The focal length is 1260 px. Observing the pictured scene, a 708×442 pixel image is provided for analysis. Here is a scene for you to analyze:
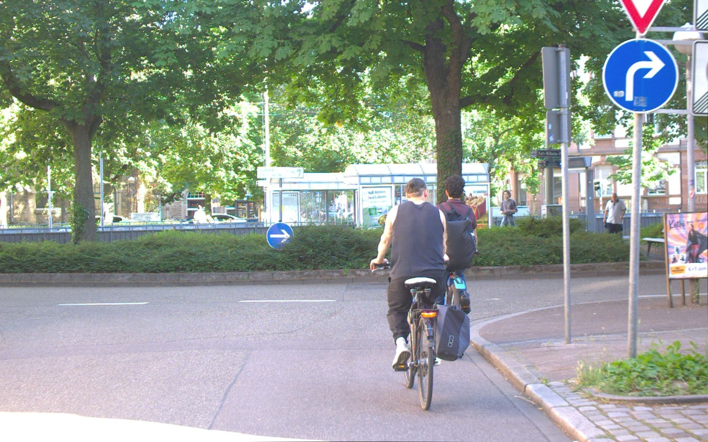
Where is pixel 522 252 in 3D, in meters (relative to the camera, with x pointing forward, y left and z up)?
(26.80, -3.62, -0.75)

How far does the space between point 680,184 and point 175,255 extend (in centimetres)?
5712

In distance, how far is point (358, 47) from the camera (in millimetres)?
28780

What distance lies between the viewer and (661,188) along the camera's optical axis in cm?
7960

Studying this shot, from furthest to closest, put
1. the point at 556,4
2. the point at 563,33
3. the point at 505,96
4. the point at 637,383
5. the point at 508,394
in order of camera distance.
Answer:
the point at 505,96
the point at 563,33
the point at 556,4
the point at 508,394
the point at 637,383

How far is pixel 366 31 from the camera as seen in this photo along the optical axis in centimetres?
2877

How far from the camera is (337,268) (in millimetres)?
26515

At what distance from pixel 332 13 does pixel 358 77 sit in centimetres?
402

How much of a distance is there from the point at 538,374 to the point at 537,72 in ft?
64.2

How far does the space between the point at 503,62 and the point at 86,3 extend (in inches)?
458

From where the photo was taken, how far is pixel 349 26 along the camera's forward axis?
27782mm

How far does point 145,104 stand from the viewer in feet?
96.1

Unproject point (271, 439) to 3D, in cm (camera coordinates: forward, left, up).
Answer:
(823, 52, -145)

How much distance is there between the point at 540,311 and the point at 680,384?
808cm

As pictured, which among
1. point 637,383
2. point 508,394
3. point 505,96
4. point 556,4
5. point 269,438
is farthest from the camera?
point 505,96

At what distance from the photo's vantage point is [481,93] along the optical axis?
33202 mm

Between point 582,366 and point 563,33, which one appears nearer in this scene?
point 582,366

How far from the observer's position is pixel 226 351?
1313 centimetres

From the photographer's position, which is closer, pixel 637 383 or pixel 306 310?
pixel 637 383

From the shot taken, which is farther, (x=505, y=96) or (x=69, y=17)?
(x=505, y=96)

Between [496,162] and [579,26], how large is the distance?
89.9 feet

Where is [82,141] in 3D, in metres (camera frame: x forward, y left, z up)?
(31.80, 6.78, 1.89)

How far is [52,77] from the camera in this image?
30.3m
